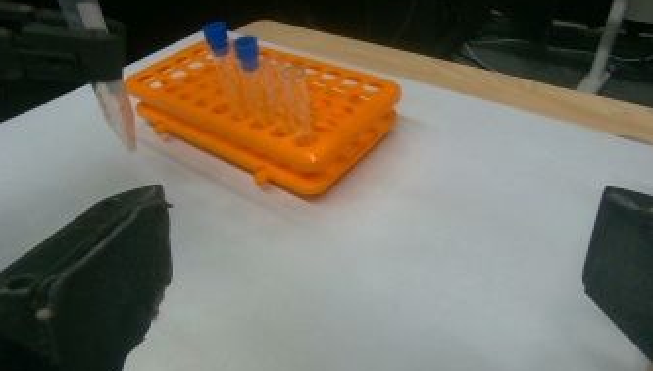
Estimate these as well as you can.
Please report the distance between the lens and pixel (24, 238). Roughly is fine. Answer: 327 millimeters
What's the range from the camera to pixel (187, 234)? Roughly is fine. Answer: 313 millimeters
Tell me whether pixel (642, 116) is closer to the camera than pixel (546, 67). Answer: Yes
